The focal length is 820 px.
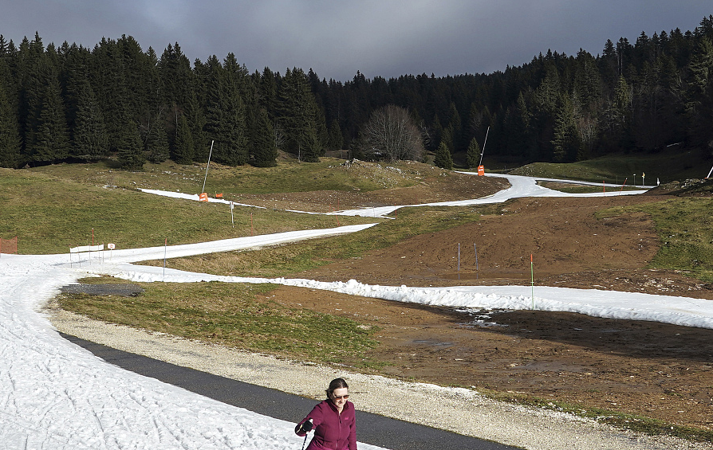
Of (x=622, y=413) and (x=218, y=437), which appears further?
(x=622, y=413)

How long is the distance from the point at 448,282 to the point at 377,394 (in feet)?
73.1

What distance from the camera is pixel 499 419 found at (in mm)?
15196

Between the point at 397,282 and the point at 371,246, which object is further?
the point at 371,246

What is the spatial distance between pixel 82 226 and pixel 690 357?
146ft

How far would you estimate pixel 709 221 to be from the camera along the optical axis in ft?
158

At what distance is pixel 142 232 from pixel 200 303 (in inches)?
1113

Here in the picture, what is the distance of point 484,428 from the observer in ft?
47.3

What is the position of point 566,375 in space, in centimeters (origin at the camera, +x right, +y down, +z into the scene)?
(479, 353, 2033)

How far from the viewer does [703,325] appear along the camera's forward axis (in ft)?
92.2

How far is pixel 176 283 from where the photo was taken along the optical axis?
112 ft

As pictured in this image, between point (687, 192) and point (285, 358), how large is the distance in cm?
5176

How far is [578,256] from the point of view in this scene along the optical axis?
44.1 metres

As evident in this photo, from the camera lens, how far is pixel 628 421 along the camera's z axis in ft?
50.0

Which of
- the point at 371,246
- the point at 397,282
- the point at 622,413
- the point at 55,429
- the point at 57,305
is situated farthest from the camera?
the point at 371,246

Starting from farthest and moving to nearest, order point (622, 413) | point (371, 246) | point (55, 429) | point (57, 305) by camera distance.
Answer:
1. point (371, 246)
2. point (57, 305)
3. point (622, 413)
4. point (55, 429)

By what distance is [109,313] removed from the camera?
2581 cm

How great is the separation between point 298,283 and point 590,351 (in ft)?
54.8

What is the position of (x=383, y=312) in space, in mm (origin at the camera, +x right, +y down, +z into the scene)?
(826, 3206, 30624)

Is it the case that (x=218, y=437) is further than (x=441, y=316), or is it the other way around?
(x=441, y=316)

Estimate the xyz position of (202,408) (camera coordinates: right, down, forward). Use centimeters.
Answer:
(-275, 326, 1439)

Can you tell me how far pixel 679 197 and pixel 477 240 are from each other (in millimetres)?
18708

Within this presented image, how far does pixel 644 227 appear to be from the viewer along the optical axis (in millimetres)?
48080
